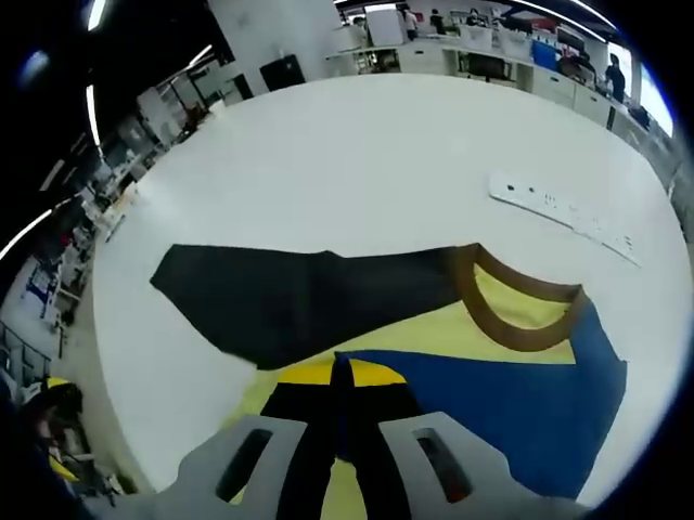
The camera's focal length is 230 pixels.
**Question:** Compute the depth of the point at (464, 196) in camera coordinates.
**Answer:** Approximately 22.9 cm.

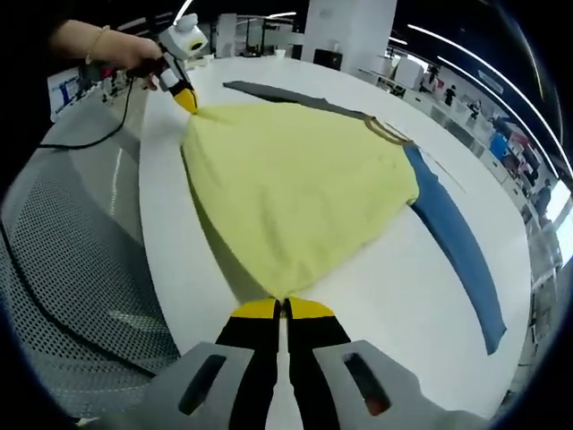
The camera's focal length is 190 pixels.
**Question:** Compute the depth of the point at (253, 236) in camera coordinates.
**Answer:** Approximately 17.3 cm.

